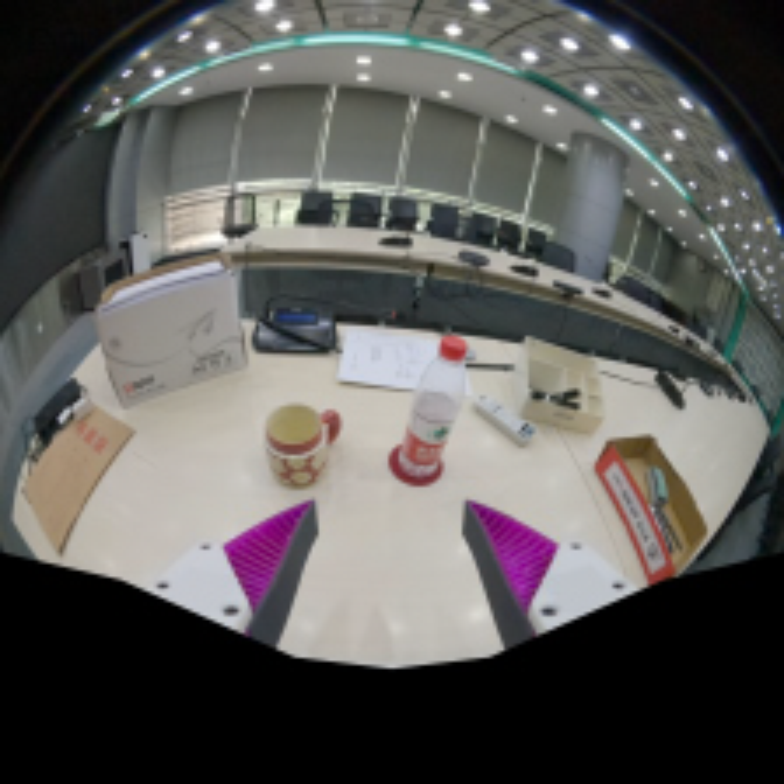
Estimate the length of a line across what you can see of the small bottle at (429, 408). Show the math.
Physical size: about 5.3 cm
Edges: (414, 402), (454, 418)
Size in pixels = sqrt((454 - 414)^2 + (418 - 402)^2) = 43 px
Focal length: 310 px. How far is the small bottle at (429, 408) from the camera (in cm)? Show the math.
Depth = focal length * physical size / size in pixels = 310 * 5.3 / 43 = 38.2 cm
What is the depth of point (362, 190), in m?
4.073
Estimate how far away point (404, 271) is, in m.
1.679
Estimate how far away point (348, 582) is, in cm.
31.6
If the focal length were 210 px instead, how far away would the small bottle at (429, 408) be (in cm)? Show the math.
Depth = focal length * physical size / size in pixels = 210 * 5.3 / 43 = 25.9 cm
